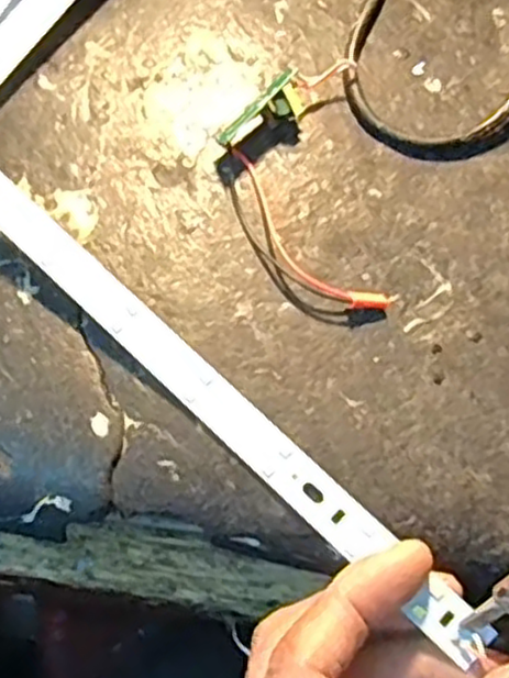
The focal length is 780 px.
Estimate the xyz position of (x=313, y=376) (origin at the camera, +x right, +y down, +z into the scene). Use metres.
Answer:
(0.019, 0.011, 0.269)

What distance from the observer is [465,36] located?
32.5cm

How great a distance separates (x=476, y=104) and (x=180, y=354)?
0.520ft

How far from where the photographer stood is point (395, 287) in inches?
11.15

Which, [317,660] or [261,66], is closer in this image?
[317,660]

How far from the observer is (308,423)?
0.26 meters

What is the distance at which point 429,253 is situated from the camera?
289mm

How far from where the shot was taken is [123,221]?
28.2cm

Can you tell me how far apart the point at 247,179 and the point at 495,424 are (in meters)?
0.12

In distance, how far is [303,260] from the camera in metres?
0.28

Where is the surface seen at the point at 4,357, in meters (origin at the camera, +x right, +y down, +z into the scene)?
(-0.086, 0.006, 0.260)

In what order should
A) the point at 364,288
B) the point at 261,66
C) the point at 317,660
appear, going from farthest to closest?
the point at 261,66 → the point at 364,288 → the point at 317,660

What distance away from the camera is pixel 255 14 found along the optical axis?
1.057 ft

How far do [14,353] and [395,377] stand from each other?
129mm

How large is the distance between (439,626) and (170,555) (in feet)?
0.36

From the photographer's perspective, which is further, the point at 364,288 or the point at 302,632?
the point at 364,288

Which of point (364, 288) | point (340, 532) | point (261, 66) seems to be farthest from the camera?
point (261, 66)

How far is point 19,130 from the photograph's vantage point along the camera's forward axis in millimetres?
292

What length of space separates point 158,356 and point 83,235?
5.7cm

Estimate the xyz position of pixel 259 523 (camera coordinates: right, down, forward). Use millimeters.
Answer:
(0, 57, 256)

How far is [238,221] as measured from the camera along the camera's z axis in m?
0.28

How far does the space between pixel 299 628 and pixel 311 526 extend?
3.2cm

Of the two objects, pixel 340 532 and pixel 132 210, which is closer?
pixel 340 532
